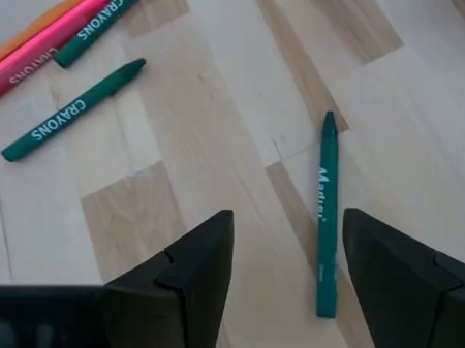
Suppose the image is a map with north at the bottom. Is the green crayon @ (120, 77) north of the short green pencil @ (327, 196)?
no

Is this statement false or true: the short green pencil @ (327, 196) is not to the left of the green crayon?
true

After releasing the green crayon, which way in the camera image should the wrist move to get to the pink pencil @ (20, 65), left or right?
left

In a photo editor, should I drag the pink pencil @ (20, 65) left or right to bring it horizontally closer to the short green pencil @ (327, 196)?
right

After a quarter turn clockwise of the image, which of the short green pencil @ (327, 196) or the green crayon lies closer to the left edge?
the short green pencil

